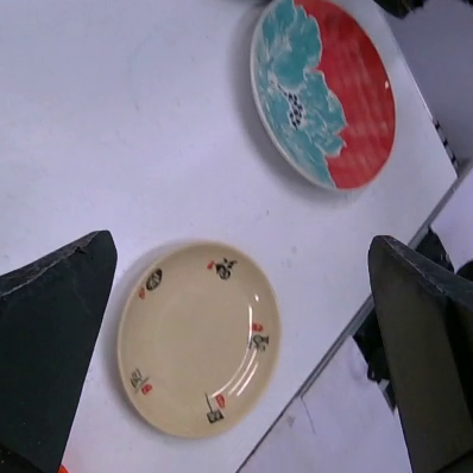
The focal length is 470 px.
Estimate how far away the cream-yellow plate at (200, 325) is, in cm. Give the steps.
True size ≈ 14.9 cm
Edge pixels: (199, 244), (199, 436)
Apparent size = 436 - 244 = 192 px
Depth = focal length · true size / apparent size = 470 · 14.9 / 192 = 36.5 cm
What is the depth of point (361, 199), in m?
0.540
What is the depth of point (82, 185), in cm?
34.7
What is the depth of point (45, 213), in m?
0.328
